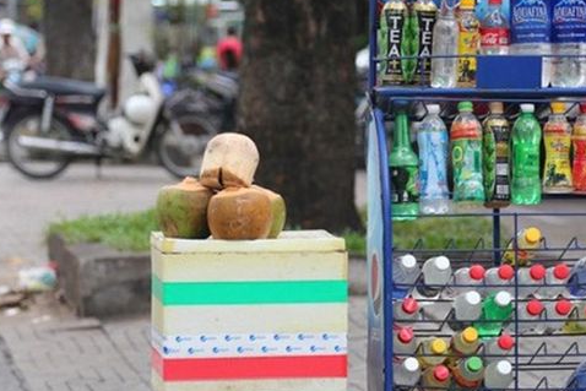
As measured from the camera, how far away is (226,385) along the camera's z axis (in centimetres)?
912

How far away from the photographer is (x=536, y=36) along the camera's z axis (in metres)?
9.29

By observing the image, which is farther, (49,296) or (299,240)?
(49,296)

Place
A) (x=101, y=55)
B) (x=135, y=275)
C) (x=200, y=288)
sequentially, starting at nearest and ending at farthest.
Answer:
(x=200, y=288) < (x=135, y=275) < (x=101, y=55)

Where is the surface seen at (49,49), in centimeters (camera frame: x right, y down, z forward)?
(-294, -176, 3912)

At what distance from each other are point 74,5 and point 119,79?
26.2 feet

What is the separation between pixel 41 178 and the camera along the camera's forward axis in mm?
33721

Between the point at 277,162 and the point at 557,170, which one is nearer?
the point at 557,170

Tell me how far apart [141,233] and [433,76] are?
32.9ft

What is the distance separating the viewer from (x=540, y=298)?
30.5ft

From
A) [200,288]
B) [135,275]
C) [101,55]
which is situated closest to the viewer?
[200,288]

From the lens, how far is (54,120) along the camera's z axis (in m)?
33.9

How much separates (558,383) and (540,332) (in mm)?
2529

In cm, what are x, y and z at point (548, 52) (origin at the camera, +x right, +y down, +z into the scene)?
(74, -41, 931)

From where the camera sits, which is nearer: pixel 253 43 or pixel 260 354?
pixel 260 354

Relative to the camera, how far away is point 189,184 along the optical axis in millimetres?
9747

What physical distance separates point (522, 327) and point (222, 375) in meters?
0.90

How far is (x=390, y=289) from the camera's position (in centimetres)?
906

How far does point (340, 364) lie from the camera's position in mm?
9222

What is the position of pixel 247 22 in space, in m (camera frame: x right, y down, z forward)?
(-0.28, -1.05, 19.58)

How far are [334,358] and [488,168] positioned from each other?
0.70 meters

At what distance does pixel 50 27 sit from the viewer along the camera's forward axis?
39.0 meters

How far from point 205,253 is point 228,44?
46139mm
